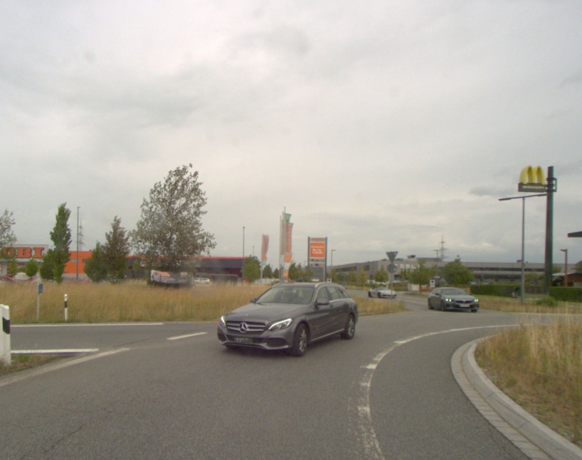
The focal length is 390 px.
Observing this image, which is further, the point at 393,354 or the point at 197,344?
the point at 197,344

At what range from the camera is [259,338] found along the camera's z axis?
712cm

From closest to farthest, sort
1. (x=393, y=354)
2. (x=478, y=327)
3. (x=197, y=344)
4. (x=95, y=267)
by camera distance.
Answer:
1. (x=393, y=354)
2. (x=197, y=344)
3. (x=478, y=327)
4. (x=95, y=267)

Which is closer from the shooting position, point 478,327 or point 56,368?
point 56,368

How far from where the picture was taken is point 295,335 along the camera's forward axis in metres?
7.58

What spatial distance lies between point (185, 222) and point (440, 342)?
77.1 ft

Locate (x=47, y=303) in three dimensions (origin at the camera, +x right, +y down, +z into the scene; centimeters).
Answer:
(-1191, 350, 1719)

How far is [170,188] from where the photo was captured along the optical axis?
30.0m

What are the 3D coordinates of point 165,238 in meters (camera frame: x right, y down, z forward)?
(-10.00, 0.64, 29.55)

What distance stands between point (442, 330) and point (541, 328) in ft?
10.2

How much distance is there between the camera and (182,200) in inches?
1310

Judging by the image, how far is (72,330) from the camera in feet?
36.7

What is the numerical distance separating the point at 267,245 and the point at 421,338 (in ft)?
188

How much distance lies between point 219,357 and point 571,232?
233 feet

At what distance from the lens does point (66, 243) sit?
2797cm

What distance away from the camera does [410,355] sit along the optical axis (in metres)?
8.34

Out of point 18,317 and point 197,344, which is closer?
point 197,344

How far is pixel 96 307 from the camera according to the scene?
664 inches

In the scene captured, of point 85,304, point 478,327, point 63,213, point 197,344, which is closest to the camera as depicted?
point 197,344

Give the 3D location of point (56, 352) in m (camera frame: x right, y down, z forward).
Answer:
(-5.21, 2.68, 7.74)

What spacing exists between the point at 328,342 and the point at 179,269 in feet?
78.6

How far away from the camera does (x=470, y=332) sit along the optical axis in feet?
42.1

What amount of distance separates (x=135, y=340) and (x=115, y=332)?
6.09ft
